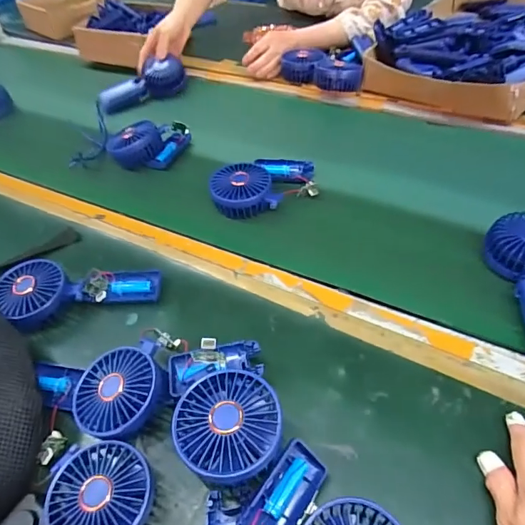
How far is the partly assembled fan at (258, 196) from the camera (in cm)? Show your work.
Endpoints: (209, 193), (314, 172)
Actual span ≈ 15.6 cm
Span in the image = √((314 − 209)² + (193 − 172)²) = 107 px
Focal length ≈ 450 px
Distance = focal length × actual span ÷ span in the image = 450 × 15.6 ÷ 107 = 65.6 cm
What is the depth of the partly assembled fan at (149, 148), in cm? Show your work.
Endpoints: (106, 144), (190, 144)
Actual span ≈ 14.0 cm
Span in the image = 190 − 106 = 84 px
Distance = focal length × actual span ÷ span in the image = 450 × 14.0 ÷ 84 = 75.0 cm
